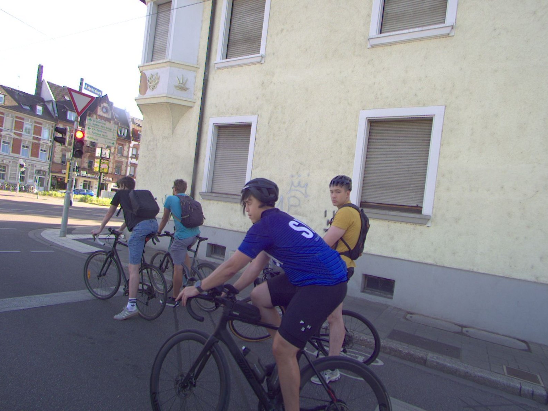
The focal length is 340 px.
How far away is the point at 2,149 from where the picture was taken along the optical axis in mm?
48530

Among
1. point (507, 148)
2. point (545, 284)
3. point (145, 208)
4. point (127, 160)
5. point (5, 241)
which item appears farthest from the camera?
point (127, 160)

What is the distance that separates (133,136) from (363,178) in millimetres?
68369

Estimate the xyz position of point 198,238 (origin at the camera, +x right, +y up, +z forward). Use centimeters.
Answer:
(-115, -48, 509)

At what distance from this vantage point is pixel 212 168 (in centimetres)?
891

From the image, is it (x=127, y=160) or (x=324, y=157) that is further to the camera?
(x=127, y=160)

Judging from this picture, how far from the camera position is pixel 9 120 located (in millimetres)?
49008

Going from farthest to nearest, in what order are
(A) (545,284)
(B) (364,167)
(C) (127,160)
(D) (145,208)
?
(C) (127,160)
(B) (364,167)
(A) (545,284)
(D) (145,208)

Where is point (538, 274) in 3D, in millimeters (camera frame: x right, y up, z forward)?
(4103, -1035, 5287)

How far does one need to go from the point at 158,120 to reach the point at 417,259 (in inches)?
304

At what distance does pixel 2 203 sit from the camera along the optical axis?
18.9 metres

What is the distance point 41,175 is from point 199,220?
6045 cm

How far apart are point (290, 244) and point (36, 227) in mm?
12921

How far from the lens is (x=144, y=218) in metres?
4.31

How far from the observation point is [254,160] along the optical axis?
8.13 metres

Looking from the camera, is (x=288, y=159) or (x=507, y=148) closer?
(x=507, y=148)

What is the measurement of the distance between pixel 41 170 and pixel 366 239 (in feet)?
206

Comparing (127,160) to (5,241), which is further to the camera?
(127,160)

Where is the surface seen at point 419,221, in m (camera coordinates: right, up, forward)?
(2.61, -0.28, 6.14)

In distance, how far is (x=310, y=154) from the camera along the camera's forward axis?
24.3 ft

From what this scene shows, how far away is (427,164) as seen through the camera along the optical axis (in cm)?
635

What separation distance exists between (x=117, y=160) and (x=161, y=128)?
60.8 m

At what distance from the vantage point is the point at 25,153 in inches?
2192
